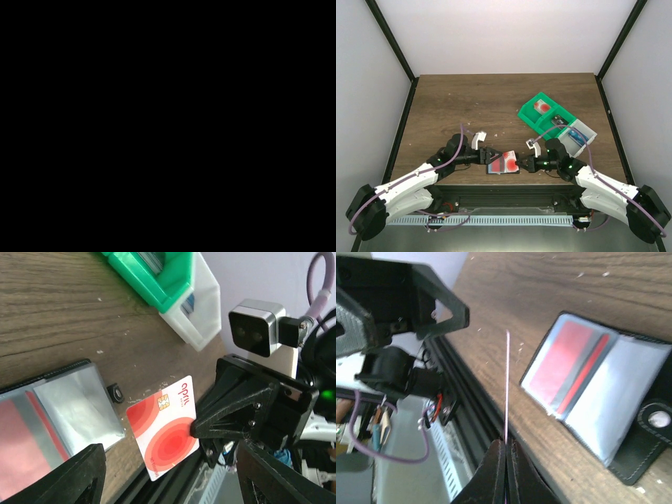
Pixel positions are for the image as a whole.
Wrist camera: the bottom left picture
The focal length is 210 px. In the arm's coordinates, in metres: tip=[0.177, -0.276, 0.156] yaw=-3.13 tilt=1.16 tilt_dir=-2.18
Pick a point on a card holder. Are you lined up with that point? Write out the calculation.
Card holder: pixel (57, 403)
Spot straight below the gripper: (42, 461)
Offset right in the picture ≈ 0.003 m
Offset up in the picture ≈ 0.051 m
Picture right, in the arm's axes = (cos(yaw), sin(yaw)) = (cos(-3.13), sin(-3.13)) = (-1.000, -0.012)
Picture up, in the arm's axes = (-sin(yaw), cos(yaw)) = (0.012, -1.000)
Move = offset right × picture right + offset up × picture up = 0.003 × (-1.000, -0.012) + 0.051 × (0.012, -1.000) = (-0.002, -0.051) m
Goal = tip + move = (0.177, -0.276) + (-0.002, -0.051) = (0.175, -0.327) m
Length of the move = √((-0.002)² + (-0.051)²) = 0.051 m
Lined up (within 0.02 m)? 0.051 ≥ 0.02, so no
